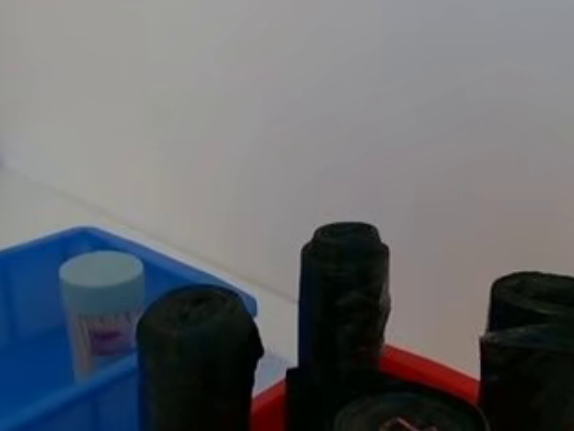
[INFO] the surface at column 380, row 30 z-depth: 47.3 cm.
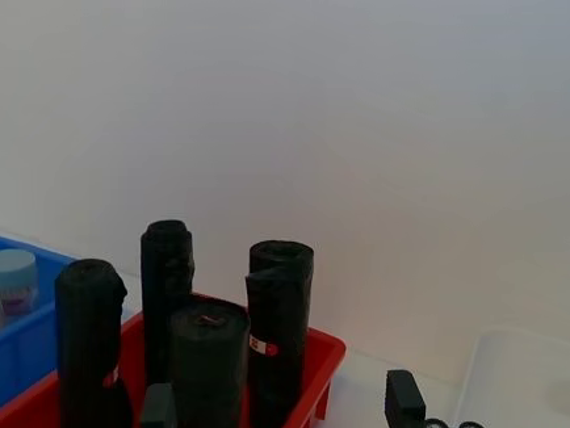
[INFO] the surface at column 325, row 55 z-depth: 47.5 cm.
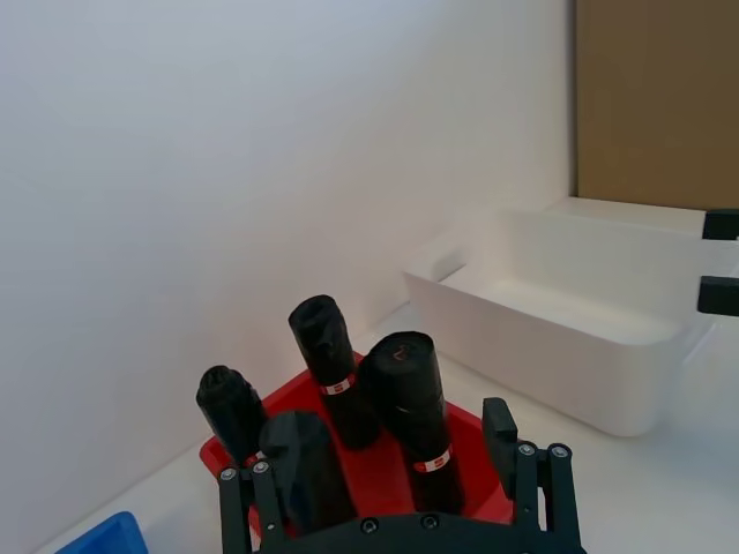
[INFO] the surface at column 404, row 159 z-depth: 61.6 cm.
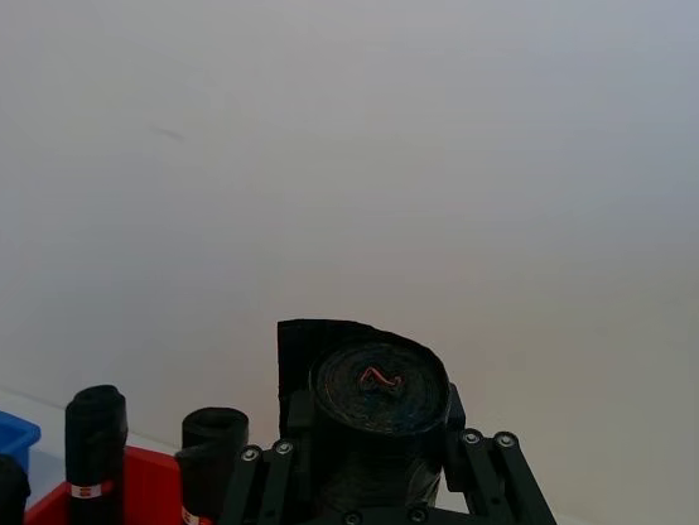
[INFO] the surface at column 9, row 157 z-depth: 54.9 cm.
